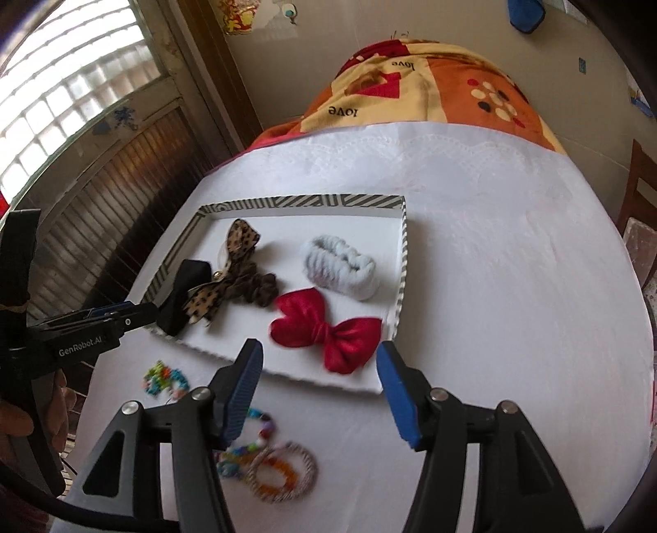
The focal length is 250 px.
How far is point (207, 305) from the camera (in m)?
0.268
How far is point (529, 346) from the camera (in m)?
0.176
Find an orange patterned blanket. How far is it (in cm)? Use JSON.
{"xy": [411, 82], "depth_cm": 34.6}
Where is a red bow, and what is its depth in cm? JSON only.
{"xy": [329, 328], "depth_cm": 22.3}
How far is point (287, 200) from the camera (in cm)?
33.5
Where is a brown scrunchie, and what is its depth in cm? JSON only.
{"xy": [234, 283], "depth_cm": 27.5}
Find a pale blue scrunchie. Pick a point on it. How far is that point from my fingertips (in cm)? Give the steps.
Where the fingertips would meet: pixel (320, 348), depth ≈ 12.9 cm
Pale blue scrunchie: pixel (341, 267), depth ≈ 22.9 cm
Forward = object depth − fingertip depth = 22.9 − 12.9 = 10.0 cm
Right of the fingertips ≈ 2.0 cm
Down from the fingertips ≈ -4.8 cm
Distance = √(forward² + right² + down²) = √(10.0² + 2.0² + (-4.8)²) = 11.3 cm
